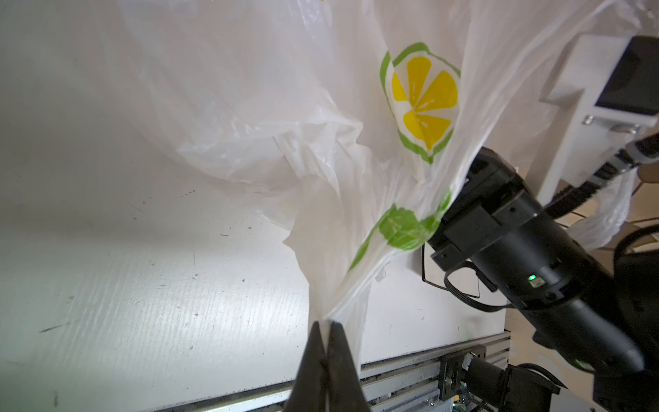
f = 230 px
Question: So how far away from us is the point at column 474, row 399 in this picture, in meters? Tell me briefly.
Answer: 0.454 metres, roughly.

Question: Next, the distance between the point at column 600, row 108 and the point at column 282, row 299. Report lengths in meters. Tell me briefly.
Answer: About 0.248 metres apart.

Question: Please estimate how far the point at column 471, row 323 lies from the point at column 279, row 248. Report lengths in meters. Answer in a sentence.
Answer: It comes to 0.497 metres.

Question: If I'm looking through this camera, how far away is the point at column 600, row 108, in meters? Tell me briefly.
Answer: Approximately 0.108 metres.

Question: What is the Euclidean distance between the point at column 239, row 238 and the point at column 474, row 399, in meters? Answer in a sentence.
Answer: The distance is about 0.557 metres.

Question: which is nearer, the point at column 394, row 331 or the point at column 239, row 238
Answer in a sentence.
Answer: The point at column 239, row 238 is in front.

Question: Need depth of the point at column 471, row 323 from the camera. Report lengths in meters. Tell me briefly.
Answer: Maybe 0.500 metres.

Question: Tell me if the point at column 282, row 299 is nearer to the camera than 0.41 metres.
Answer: Yes

